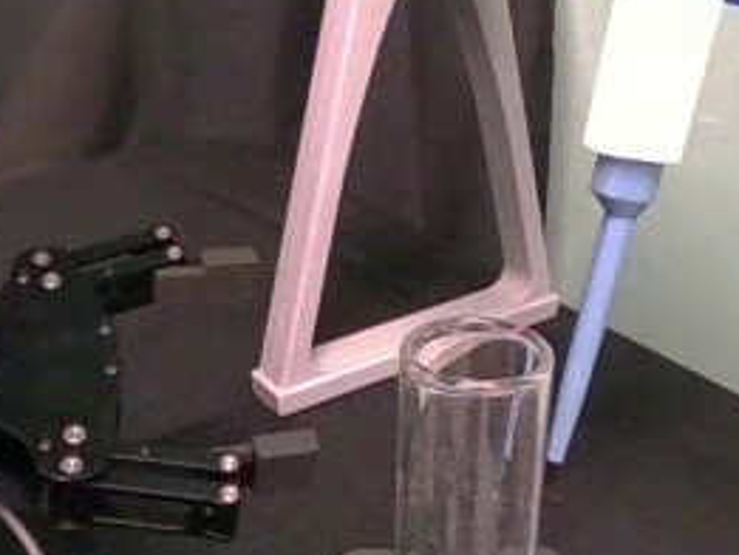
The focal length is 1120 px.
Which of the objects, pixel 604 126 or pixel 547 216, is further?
pixel 547 216

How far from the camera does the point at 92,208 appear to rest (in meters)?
0.689

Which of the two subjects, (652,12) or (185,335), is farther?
(185,335)

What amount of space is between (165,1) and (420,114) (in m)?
0.255

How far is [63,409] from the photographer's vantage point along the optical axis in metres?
0.304

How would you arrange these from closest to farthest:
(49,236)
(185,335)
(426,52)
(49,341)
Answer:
(49,341), (185,335), (49,236), (426,52)

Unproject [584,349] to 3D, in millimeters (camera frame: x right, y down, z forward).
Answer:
(65, 22, 339)

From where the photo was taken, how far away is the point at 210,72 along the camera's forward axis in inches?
31.01

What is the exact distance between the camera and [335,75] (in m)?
0.449

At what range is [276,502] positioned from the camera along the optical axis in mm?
441

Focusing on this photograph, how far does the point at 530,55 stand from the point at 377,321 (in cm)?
40.7

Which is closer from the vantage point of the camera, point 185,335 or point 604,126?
point 604,126

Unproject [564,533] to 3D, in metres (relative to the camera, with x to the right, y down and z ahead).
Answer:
(0.074, 0.097, 0.428)

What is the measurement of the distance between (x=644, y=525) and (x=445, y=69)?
0.530m

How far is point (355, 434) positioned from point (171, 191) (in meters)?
0.283

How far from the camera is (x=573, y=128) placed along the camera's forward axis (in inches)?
36.70

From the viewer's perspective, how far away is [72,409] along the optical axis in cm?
30.4

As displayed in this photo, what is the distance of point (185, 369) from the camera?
20.73 inches

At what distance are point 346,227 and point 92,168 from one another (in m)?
0.195

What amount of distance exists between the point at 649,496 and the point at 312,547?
135mm

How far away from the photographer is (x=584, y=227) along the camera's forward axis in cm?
95.8

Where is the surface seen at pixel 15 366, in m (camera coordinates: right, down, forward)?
(-0.098, 0.025, 0.310)

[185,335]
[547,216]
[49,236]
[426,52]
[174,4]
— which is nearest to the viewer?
[185,335]
